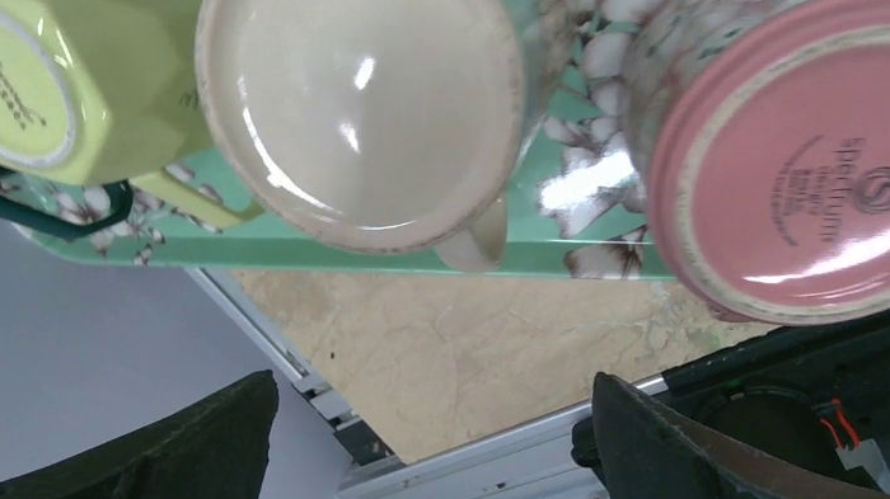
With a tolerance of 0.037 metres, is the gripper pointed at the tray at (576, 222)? No.
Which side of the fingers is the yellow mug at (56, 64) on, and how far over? Left by 0.108 metres.
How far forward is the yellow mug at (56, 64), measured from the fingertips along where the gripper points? 0.071 metres.
